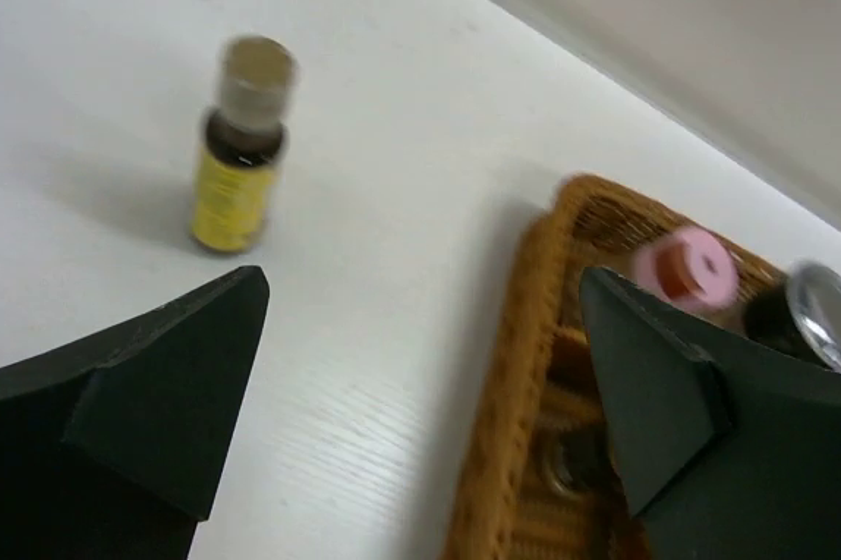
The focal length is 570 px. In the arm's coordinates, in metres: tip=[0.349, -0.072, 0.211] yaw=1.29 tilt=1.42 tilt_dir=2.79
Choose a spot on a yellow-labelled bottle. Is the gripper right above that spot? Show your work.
Yellow-labelled bottle: pixel (242, 131)
Going straight down, the gripper lands at: (271, 415)
Error right in the image ≈ -0.049 m
Error up in the image ≈ 0.086 m
Image right, in the arm's axes = (cos(yaw), sin(yaw)) = (cos(1.29), sin(1.29)) = (0.277, 0.961)
Image up, in the arm's axes = (-sin(yaw), cos(yaw)) = (-0.961, 0.277)
Move = error right × image right + error up × image up = -0.049 × (0.277, 0.961) + 0.086 × (-0.961, 0.277) = (-0.096, -0.023) m
New position = tip + move = (0.349, -0.072) + (-0.096, -0.023) = (0.253, -0.095) m
Length of the move = √((-0.096)² + (-0.023)²) = 0.099 m
Lined up (within 0.02 m)? 0.099 ≥ 0.02, so no
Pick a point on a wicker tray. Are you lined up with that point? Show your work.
Wicker tray: pixel (585, 216)
Going straight down, the gripper lands at: (271, 415)
Error right in the image ≈ 0.194 m
Error up in the image ≈ 0.147 m
Image right, in the arm's axes = (cos(yaw), sin(yaw)) = (cos(1.29), sin(1.29)) = (0.277, 0.961)
Image up, in the arm's axes = (-sin(yaw), cos(yaw)) = (-0.961, 0.277)
Move = error right × image right + error up × image up = 0.194 × (0.277, 0.961) + 0.147 × (-0.961, 0.277) = (-0.088, 0.227) m
New position = tip + move = (0.349, -0.072) + (-0.088, 0.227) = (0.261, 0.155) m
Length of the move = √((-0.088)² + 0.227²) = 0.243 m
Lined up (within 0.02 m)? 0.243 ≥ 0.02, so no
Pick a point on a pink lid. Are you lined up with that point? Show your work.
Pink lid: pixel (686, 267)
Going straight down, the gripper lands at: (271, 415)
Error right in the image ≈ 0.193 m
Error up in the image ≈ 0.073 m
Image right, in the arm's axes = (cos(yaw), sin(yaw)) = (cos(1.29), sin(1.29)) = (0.277, 0.961)
Image up, in the arm's axes = (-sin(yaw), cos(yaw)) = (-0.961, 0.277)
Move = error right × image right + error up × image up = 0.193 × (0.277, 0.961) + 0.073 × (-0.961, 0.277) = (-0.017, 0.206) m
New position = tip + move = (0.349, -0.072) + (-0.017, 0.206) = (0.332, 0.134) m
Length of the move = √((-0.017)² + 0.206²) = 0.207 m
Lined up (within 0.02 m)? 0.207 ≥ 0.02, so no
